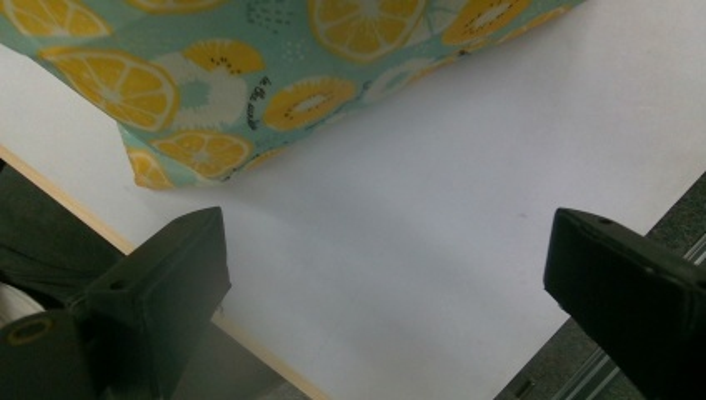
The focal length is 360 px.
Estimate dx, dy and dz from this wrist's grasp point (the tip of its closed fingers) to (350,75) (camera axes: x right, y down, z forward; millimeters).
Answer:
(-10, -69, 63)

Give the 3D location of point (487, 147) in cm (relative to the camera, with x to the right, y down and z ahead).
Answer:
(9.8, -3.9, 26.1)

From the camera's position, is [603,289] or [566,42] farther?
[566,42]

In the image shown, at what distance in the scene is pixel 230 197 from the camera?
0.284 m

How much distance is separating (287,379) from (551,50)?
1.055ft

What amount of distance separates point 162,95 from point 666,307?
0.170 meters

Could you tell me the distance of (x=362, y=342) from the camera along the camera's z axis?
0.942 ft

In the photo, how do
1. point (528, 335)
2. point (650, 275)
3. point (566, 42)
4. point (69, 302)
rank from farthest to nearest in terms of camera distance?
point (69, 302) > point (528, 335) > point (566, 42) > point (650, 275)

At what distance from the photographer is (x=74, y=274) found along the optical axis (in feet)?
1.428

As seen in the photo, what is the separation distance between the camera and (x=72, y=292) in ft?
1.399

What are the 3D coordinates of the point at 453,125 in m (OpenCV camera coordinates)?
(0.074, -0.054, 0.261)

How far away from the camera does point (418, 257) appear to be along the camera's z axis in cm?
27.5

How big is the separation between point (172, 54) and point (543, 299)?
0.925 feet

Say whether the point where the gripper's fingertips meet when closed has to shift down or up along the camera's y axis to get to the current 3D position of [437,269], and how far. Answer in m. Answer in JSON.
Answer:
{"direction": "down", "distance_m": 0.044}

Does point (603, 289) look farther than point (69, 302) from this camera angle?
No

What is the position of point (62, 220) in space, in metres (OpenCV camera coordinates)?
(-0.342, 0.024, 0.424)

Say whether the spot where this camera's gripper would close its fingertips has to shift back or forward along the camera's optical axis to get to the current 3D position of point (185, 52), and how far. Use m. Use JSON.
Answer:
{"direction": "forward", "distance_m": 0.020}

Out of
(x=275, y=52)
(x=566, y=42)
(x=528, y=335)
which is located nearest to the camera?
(x=275, y=52)

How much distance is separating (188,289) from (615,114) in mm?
289

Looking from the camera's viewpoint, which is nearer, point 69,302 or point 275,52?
point 275,52

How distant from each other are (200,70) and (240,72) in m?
0.015

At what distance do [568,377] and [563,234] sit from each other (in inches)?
55.48

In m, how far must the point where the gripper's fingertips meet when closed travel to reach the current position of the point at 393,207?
0.162

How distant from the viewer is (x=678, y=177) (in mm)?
250

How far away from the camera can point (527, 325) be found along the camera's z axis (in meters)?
0.273

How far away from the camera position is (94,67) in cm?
13.3

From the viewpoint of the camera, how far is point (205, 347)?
0.394m
